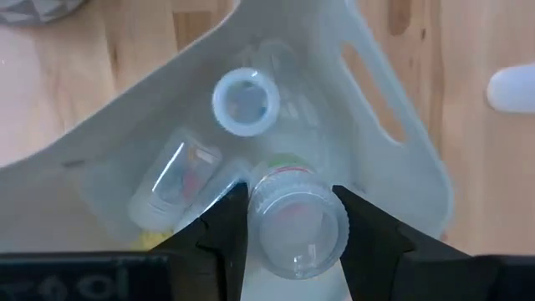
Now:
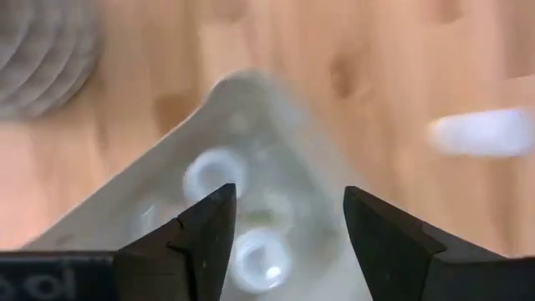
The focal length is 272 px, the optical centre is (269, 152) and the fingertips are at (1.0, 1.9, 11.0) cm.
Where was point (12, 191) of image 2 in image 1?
[17, 103]
